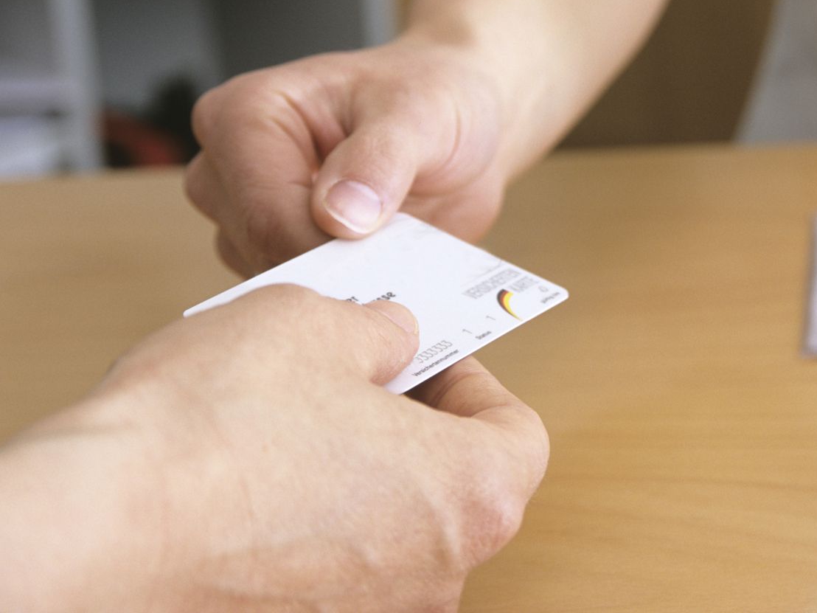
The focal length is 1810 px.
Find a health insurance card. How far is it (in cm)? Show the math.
Pixel: (420, 283)
Edge pixels: (188, 310), (563, 300)
Size in the image = sqrt((563 - 188)^2 + (310 - 300)^2) = 375 px
Actual size: about 9.3 cm
Distance = focal length * actual size / size in the image = 1810 * 9.3 / 375 = 44.9 cm
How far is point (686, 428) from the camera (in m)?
0.470
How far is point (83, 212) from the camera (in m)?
0.667
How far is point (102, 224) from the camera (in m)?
0.650
